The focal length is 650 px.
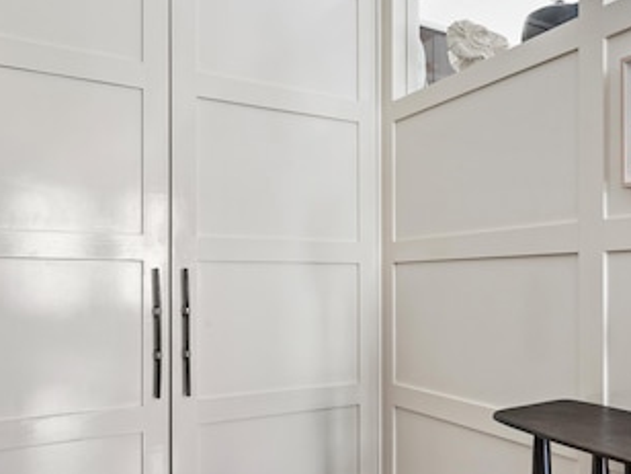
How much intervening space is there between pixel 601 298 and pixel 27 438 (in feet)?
5.94

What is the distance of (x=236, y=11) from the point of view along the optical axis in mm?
2567

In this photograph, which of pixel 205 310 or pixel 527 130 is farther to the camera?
pixel 205 310

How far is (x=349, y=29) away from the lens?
2.78 meters

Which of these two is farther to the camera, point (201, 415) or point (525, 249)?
point (201, 415)

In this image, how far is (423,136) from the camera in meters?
2.51

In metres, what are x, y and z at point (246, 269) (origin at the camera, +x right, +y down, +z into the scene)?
(-0.25, 0.13, 2.52)

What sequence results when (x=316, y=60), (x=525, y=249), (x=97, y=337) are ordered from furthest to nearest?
(x=316, y=60) > (x=97, y=337) > (x=525, y=249)

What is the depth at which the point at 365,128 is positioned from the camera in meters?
2.77

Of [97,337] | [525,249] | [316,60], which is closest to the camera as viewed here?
[525,249]

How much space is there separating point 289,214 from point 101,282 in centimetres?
73

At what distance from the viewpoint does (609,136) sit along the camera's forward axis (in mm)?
1666

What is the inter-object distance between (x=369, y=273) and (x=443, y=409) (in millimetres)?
679

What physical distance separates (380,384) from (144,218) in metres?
1.15

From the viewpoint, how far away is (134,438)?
231 centimetres

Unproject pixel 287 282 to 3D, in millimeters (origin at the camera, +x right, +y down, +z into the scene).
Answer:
(-98, 181, 2586)

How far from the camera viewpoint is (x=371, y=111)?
2787 mm

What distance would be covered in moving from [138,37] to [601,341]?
5.99 ft

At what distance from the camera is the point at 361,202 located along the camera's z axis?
108 inches

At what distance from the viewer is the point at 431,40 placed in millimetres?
2669

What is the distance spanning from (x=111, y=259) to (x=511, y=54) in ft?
4.85

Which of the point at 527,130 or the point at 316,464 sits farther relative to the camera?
the point at 316,464

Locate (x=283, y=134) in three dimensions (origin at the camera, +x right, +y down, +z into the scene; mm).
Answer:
(-110, -394, 2623)
